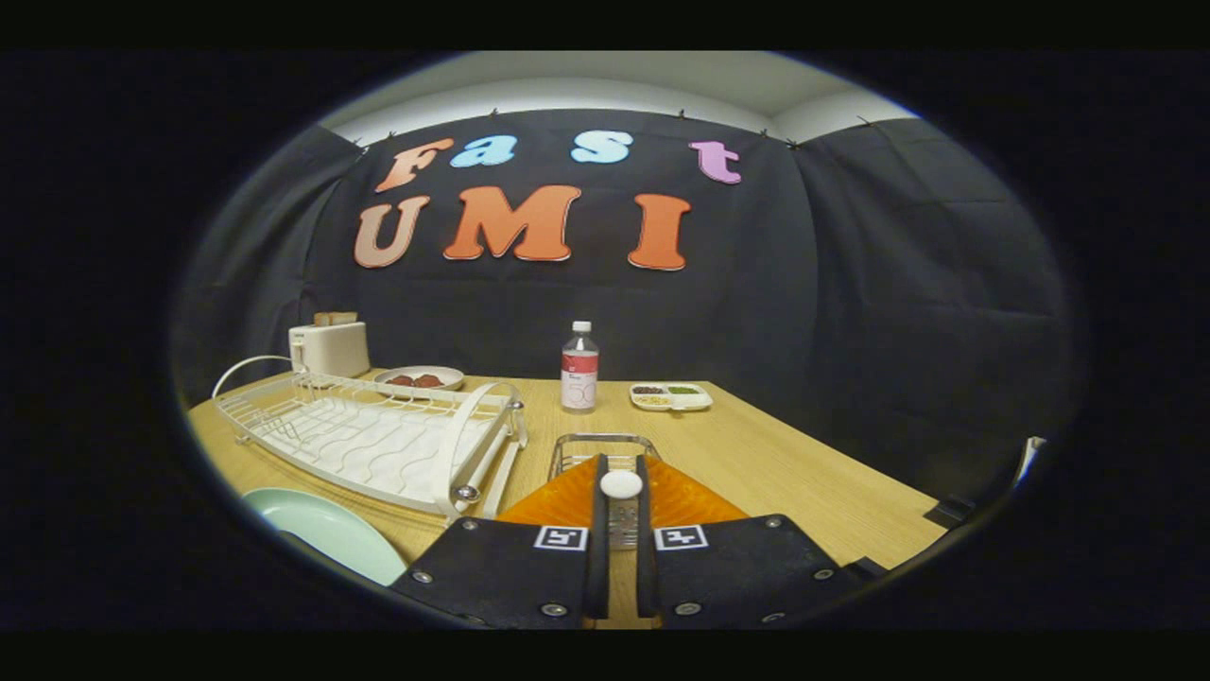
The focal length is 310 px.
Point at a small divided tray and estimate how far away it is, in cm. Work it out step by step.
Location: (671, 395)
Edges: (630, 397), (711, 397)
Size in pixels = 711 - 630 = 81 px
Real size ≈ 16.9 cm
Depth = focal length * real size / size in pixels = 310 * 16.9 / 81 = 64.7 cm
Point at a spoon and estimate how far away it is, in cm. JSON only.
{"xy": [622, 485], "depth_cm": 10.5}
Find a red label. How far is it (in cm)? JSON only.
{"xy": [579, 367], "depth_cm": 51.3}
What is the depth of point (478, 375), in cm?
76.5
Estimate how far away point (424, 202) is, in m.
0.653
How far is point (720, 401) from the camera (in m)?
0.624
